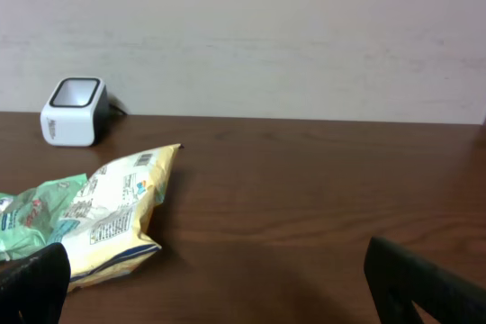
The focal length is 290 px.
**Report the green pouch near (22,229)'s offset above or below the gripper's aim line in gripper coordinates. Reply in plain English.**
Move 10.4 cm down.

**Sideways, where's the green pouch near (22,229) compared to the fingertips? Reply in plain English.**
18.1 cm to the left, more or less.

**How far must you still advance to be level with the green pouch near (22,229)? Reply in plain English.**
It's 15.1 cm.

